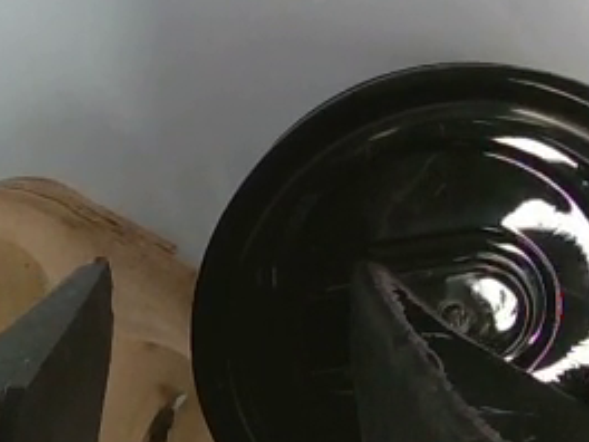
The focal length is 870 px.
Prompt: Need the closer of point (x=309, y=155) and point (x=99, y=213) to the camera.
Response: point (x=309, y=155)

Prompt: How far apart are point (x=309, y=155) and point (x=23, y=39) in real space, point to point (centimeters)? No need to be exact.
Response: 14 centimeters

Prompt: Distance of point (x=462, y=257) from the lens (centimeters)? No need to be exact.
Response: 16 centimeters

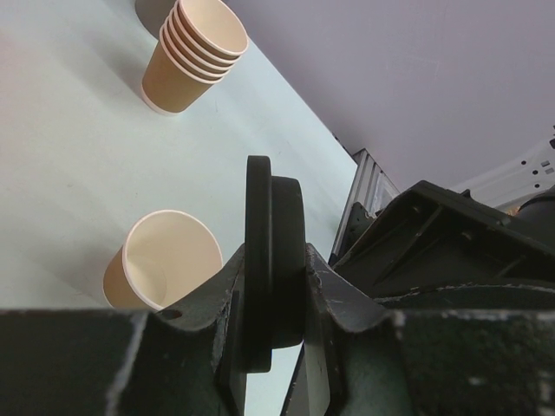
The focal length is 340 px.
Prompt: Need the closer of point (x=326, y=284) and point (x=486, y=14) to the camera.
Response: point (x=326, y=284)

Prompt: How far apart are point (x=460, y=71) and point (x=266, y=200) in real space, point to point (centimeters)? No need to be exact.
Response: 73 centimeters

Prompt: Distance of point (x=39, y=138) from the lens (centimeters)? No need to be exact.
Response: 33 centimeters

